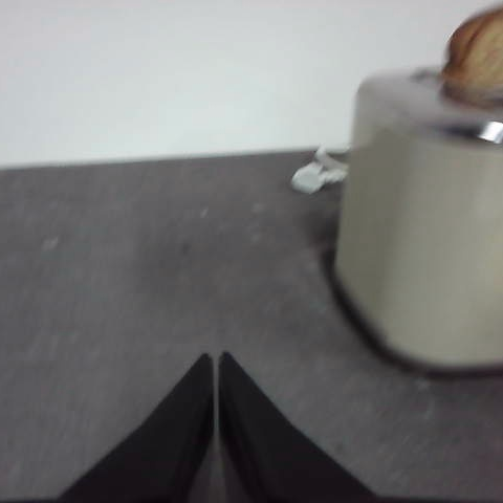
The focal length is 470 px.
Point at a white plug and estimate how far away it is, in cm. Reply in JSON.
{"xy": [313, 173], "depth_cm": 60.7}
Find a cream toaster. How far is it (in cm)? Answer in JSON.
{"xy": [440, 262], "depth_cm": 27.9}
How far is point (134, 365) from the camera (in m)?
0.35
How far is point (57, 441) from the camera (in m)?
0.29
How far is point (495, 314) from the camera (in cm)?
29.1
